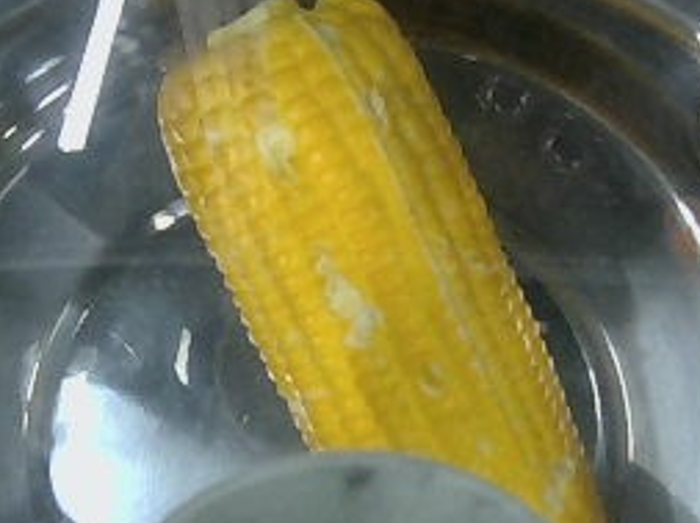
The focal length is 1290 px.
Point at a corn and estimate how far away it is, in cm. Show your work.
Position in the image: (330, 192)
Opposite edges: (291, 407), (525, 299)
Size in the image = √((525 − 291)² + (407 − 299)²) = 258 px
True size ≈ 4.8 cm
Depth = focal length × true size ÷ size in the image = 1290 × 4.8 ÷ 258 = 24.0 cm
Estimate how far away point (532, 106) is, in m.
0.261
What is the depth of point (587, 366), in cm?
28.3
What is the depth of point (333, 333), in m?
0.230
